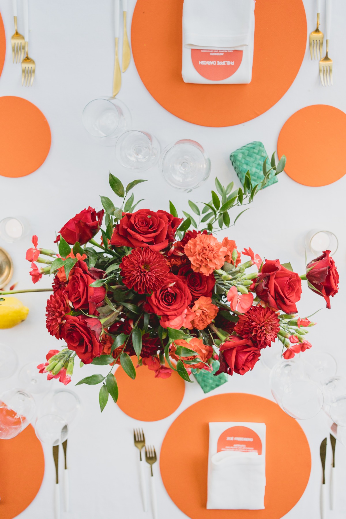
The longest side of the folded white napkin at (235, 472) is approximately 20.3 centimeters.
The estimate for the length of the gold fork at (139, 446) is 19.4 centimeters.
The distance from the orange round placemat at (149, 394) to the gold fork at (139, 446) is 12.9 centimeters.
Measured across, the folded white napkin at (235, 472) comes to 13.0 centimeters.
